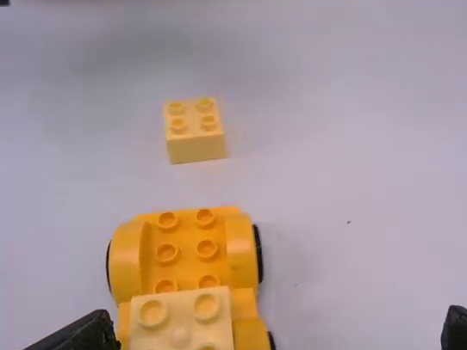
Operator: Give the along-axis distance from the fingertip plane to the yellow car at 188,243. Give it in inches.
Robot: Looks like 2.0 in.
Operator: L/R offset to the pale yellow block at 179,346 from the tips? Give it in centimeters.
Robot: 3.1 cm left, more or less.
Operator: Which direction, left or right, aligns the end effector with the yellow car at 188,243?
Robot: I'd say left.
